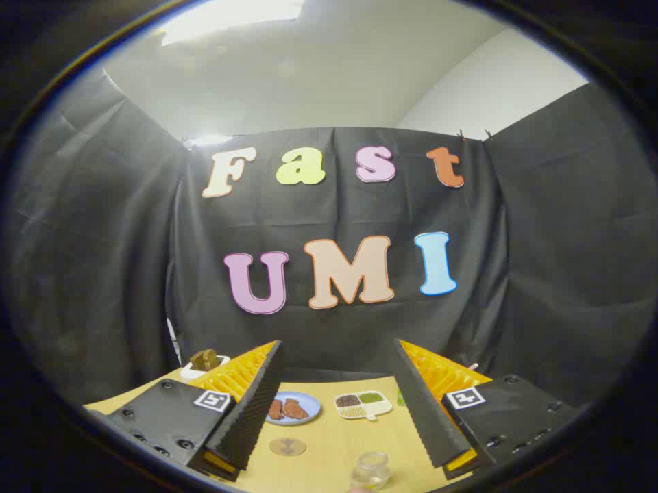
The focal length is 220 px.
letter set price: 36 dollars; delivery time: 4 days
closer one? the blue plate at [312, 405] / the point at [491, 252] blue plate at [312, 405]
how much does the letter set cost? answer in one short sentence the letter set costs 36 dollars.
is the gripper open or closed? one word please open
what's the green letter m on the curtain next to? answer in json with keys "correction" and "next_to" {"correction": "the letter m is peach or tan with an orange edge, not green", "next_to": "a purple u on its left and a blue i on its right"}
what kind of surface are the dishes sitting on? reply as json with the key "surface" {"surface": "light wood-coloured table"}
